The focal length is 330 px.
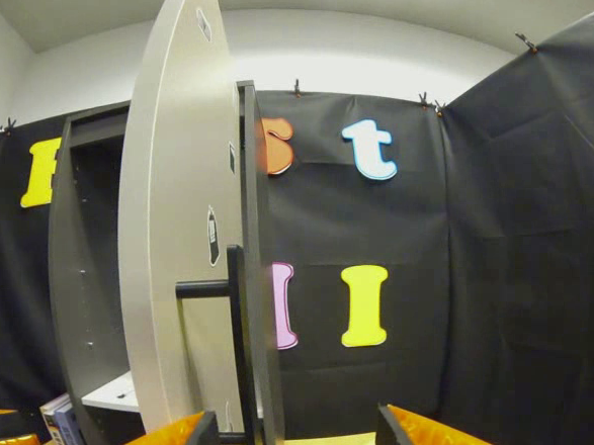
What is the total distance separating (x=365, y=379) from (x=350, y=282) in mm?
370

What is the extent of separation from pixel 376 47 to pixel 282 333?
5.027ft

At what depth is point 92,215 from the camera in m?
0.587

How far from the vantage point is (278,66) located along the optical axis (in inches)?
49.08

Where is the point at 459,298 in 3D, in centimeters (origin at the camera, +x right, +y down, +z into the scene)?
(54.4, 26.9, 94.8)

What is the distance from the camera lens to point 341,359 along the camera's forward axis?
93.0cm

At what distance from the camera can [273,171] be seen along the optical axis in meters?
1.075

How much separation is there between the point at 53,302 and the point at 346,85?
1.317m

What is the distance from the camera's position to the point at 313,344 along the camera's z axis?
36.94 inches

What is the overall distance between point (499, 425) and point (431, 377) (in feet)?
1.064

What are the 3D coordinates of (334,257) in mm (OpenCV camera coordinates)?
(119, 124, 1013)

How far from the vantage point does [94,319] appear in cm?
53.5

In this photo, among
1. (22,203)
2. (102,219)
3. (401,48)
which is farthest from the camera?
(401,48)

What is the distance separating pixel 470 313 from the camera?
89.1cm

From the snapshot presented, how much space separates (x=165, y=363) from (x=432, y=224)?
108.7cm

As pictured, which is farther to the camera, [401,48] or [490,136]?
[401,48]

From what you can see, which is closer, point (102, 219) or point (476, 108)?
point (102, 219)

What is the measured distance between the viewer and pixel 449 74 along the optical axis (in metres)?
1.364

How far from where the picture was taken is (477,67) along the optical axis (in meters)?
1.421

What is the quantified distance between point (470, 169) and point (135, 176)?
1.132 meters

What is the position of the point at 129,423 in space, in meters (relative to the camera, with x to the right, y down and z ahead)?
(-0.403, 0.520, 0.546)

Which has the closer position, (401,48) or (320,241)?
(320,241)

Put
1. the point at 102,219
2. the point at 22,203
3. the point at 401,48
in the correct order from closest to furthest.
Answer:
the point at 102,219
the point at 22,203
the point at 401,48
